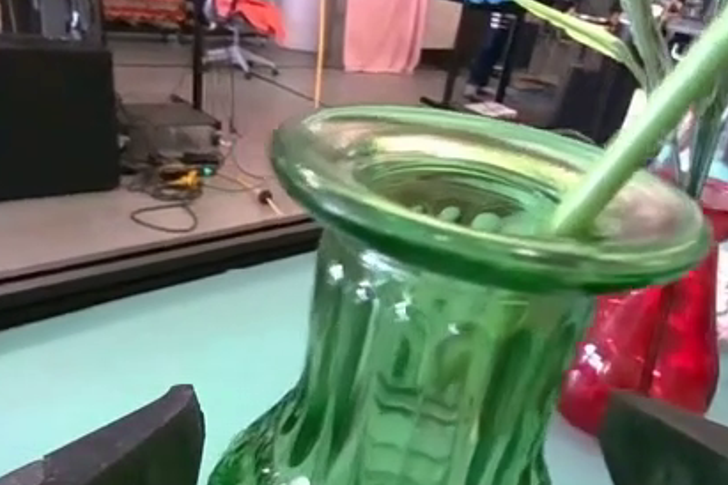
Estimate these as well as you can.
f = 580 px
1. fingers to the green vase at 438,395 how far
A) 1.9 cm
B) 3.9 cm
B
